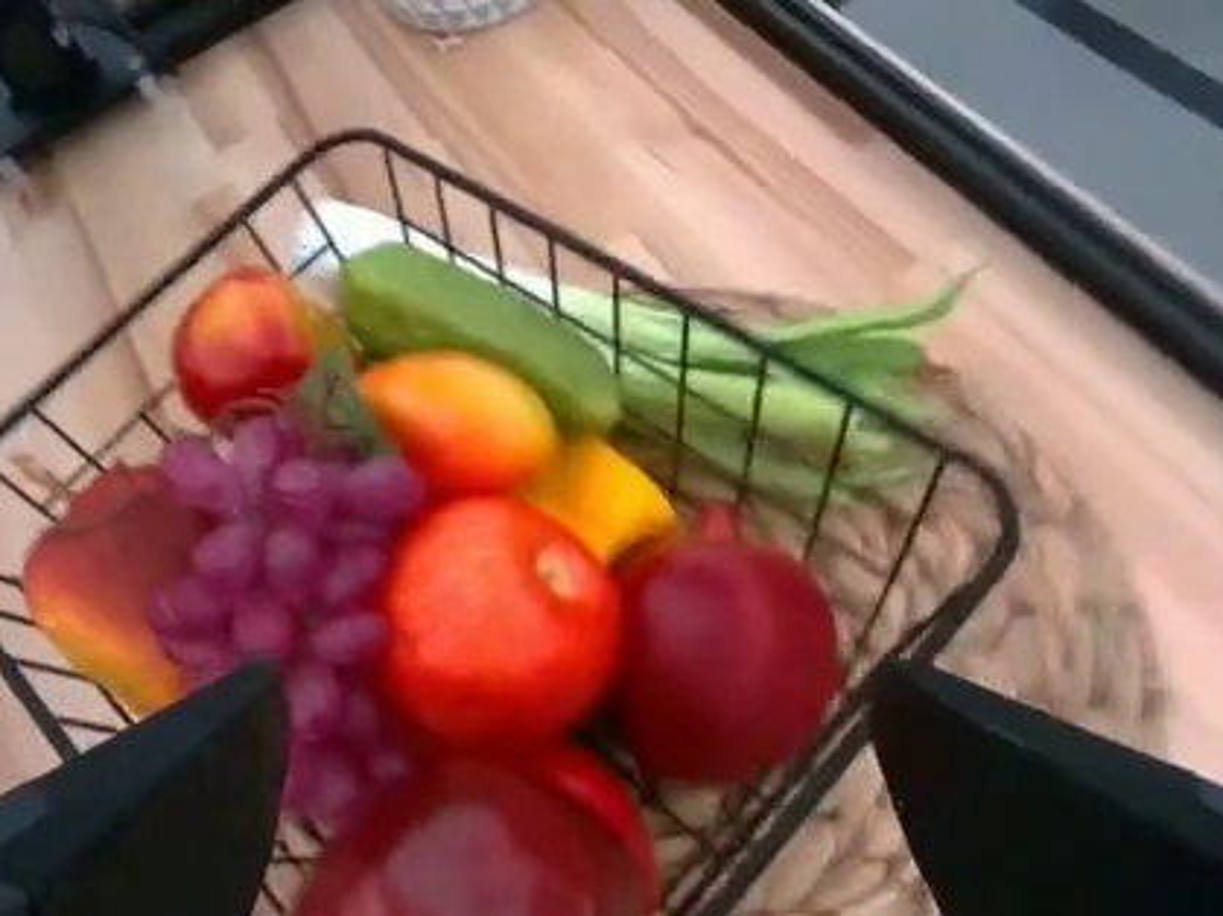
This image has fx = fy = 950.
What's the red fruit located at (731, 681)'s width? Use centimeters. Roughly 7.0 centimeters.
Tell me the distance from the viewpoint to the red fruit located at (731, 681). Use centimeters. I'd estimate 27.6 centimeters.
